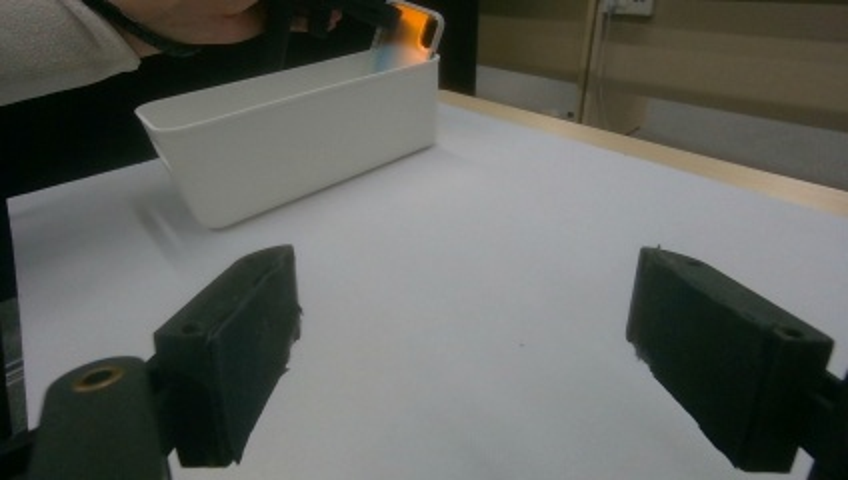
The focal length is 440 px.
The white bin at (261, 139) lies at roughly 14 inches from the camera.
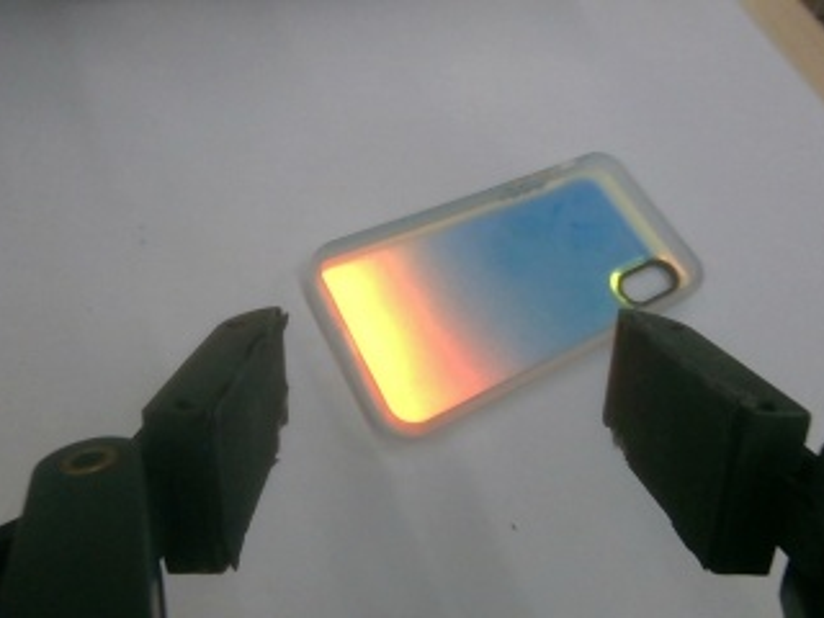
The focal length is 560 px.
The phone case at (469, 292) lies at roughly 9 inches from the camera.
